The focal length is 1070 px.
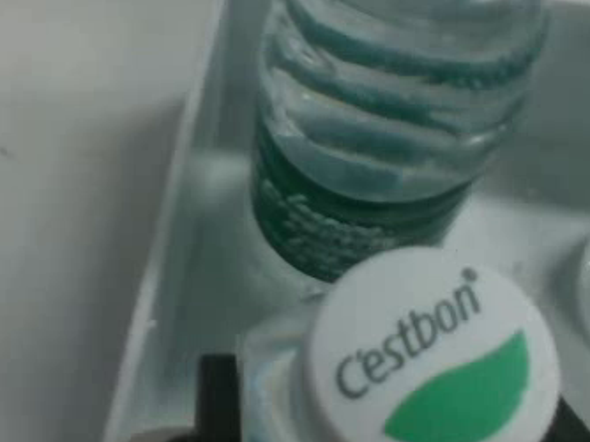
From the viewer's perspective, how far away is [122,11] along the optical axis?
0.377 m

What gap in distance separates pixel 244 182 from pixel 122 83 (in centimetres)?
5.7

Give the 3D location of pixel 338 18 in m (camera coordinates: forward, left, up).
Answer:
(0.210, -0.008, 0.039)

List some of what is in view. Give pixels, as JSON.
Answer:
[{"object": "water bottle", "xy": [431, 372]}]

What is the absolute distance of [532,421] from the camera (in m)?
0.145

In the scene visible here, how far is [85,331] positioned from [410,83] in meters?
0.159

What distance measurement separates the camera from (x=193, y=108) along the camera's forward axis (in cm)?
28.4

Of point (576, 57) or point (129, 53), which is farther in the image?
point (129, 53)

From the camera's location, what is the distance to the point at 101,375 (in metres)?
0.328

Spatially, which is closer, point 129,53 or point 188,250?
point 188,250

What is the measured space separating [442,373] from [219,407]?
0.034 meters

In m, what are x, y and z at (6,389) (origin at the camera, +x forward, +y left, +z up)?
(0.324, 0.089, -0.052)

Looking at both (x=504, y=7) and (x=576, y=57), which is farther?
(x=576, y=57)

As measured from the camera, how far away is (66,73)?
366 mm

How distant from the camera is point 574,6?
29.6cm

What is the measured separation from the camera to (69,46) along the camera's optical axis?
0.370 m

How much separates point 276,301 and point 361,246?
0.233ft

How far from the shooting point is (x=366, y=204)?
25.1cm
